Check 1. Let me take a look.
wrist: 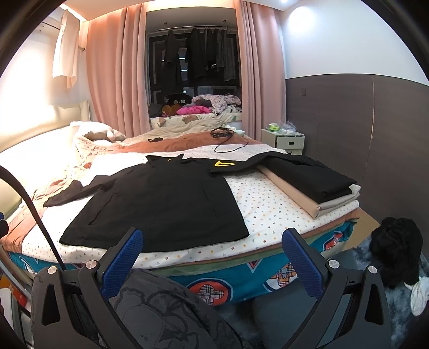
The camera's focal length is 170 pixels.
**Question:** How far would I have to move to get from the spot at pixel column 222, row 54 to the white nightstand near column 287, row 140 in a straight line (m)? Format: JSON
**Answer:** {"value_m": 1.53}

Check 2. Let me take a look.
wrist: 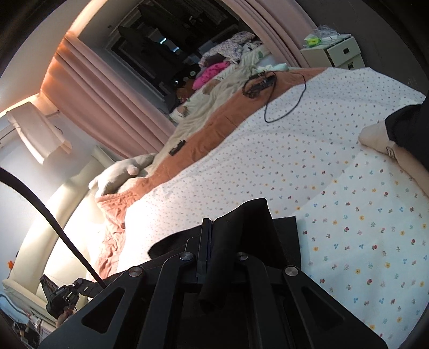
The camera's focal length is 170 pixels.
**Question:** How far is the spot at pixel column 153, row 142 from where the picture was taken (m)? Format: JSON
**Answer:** {"value_m": 1.59}

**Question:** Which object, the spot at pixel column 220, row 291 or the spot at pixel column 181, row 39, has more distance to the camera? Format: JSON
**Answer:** {"value": "spot at pixel column 181, row 39"}

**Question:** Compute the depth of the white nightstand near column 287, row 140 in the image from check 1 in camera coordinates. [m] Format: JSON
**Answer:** {"value_m": 1.67}

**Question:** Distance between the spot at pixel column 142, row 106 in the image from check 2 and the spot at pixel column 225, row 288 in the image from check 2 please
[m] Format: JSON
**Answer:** {"value_m": 1.62}

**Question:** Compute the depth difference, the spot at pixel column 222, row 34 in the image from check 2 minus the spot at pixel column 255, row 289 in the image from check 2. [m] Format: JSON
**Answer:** {"value_m": 1.29}

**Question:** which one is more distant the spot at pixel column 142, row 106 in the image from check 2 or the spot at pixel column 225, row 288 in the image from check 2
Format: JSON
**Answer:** {"value": "spot at pixel column 142, row 106 in the image from check 2"}

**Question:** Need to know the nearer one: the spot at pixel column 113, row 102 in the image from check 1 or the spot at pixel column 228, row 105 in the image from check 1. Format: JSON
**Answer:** {"value": "spot at pixel column 113, row 102 in the image from check 1"}

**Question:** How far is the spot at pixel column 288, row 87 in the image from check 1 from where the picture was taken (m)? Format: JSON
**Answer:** {"value_m": 1.84}

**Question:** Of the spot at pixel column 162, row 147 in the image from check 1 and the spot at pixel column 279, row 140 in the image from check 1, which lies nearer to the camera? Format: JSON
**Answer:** {"value": "spot at pixel column 162, row 147 in the image from check 1"}

